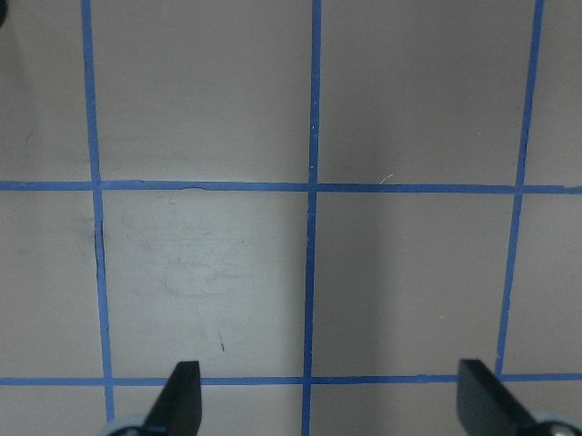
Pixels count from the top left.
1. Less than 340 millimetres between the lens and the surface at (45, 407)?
no
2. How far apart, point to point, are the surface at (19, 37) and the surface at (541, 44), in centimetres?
Best guess: 56.1 centimetres.
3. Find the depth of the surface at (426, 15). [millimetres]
Looks like 452 millimetres.
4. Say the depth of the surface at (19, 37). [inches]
About 17.2 inches from the camera.
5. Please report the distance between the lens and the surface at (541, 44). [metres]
Around 0.462 metres.
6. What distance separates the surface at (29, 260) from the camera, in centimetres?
Roughly 47.8 centimetres.
